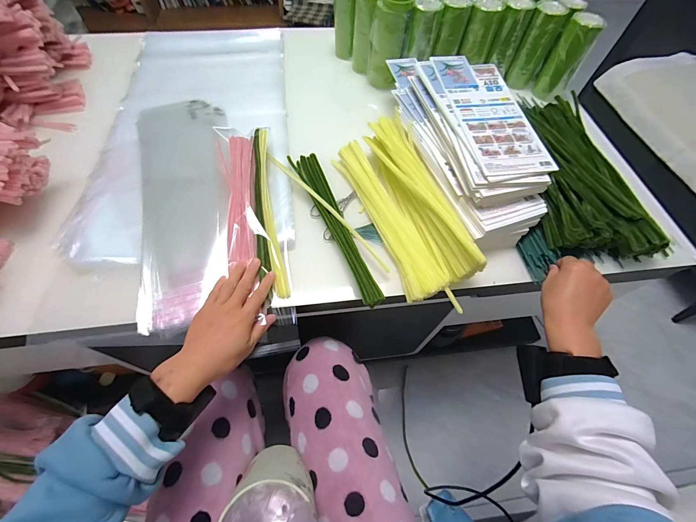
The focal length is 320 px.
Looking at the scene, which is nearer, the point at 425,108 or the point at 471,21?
the point at 425,108

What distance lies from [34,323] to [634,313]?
1.555 meters

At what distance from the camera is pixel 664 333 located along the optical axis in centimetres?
107.5

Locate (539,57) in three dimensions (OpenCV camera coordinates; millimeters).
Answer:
(421, -449, 698)

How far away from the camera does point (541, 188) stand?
460mm

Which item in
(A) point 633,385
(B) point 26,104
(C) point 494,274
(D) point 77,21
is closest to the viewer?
(C) point 494,274

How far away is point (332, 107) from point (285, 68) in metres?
0.174

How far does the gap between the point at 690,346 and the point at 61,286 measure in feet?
5.409

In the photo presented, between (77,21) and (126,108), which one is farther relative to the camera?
(77,21)

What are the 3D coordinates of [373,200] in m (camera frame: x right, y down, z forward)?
(0.041, -0.099, 0.515)

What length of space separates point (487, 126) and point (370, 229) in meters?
0.240

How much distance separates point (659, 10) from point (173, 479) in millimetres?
1859

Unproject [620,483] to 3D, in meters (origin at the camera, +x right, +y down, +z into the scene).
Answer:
(0.233, 0.190, 0.276)

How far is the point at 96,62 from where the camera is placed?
72.9 cm

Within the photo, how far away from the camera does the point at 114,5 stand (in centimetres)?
191.2

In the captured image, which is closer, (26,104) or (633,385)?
(26,104)

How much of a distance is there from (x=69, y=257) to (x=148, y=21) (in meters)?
2.259

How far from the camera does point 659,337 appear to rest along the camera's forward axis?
1077 mm

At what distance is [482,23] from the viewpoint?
62.8 cm

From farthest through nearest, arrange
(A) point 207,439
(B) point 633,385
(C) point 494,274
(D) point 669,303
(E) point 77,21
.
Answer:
1. (E) point 77,21
2. (D) point 669,303
3. (B) point 633,385
4. (C) point 494,274
5. (A) point 207,439

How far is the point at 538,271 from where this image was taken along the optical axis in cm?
47.8

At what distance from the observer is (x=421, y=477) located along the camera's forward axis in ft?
2.640

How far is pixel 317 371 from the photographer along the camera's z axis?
0.480 meters
